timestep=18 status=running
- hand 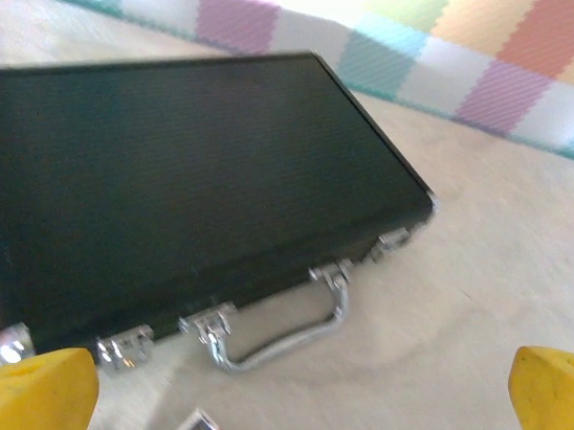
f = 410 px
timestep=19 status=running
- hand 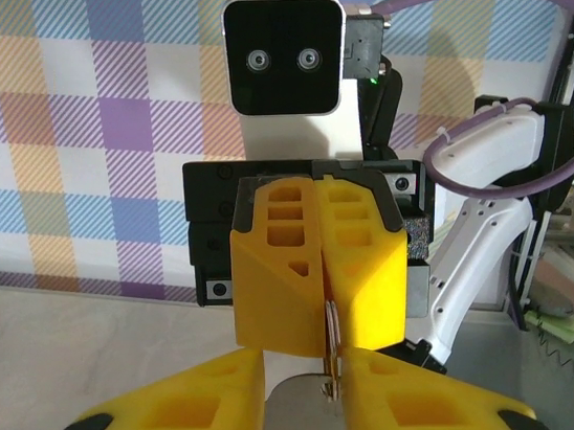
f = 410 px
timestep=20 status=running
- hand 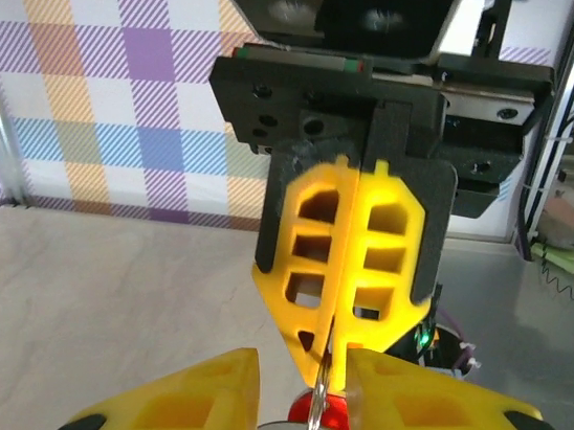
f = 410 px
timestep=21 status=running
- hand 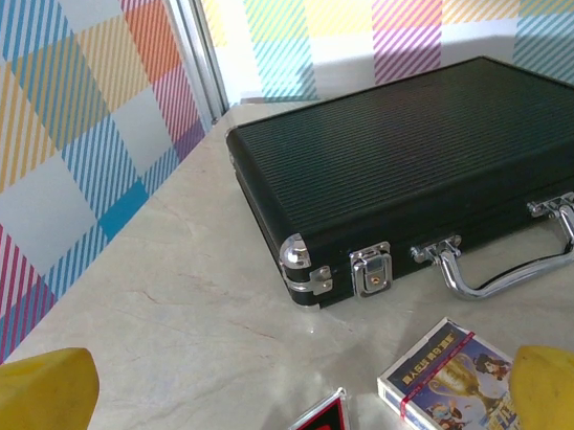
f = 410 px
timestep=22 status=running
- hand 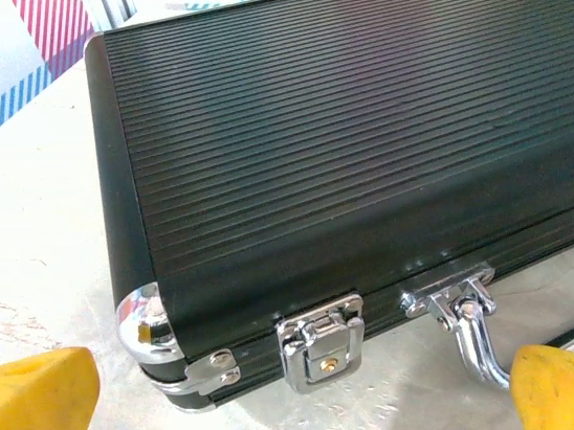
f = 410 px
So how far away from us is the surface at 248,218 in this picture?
Around 4.8 inches.
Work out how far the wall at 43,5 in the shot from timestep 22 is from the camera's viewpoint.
I'd say 15.6 inches.
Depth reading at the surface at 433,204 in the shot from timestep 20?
Roughly 4.3 inches from the viewpoint.
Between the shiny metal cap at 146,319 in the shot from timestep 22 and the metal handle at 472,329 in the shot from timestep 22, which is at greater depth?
The metal handle is more distant.
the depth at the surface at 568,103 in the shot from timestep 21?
Estimated at 12.6 inches.
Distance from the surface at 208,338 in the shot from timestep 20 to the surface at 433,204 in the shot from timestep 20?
Estimated: 19.0 inches.
